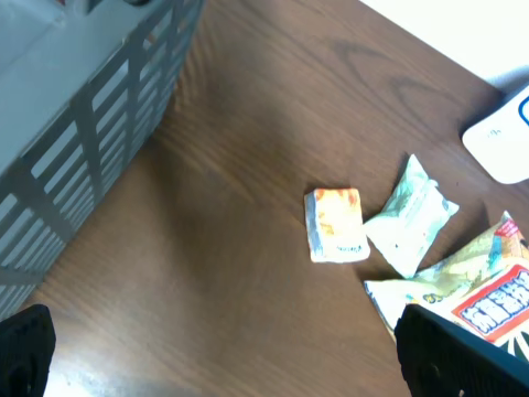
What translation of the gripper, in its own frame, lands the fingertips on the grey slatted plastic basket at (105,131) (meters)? I'd say 0.059 meters to the left, 0.023 meters up and 0.107 meters forward.
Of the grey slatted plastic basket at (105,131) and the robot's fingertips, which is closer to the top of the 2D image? The grey slatted plastic basket at (105,131) is nearer the top of the 2D image than the robot's fingertips.
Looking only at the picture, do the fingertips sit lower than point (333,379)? No.
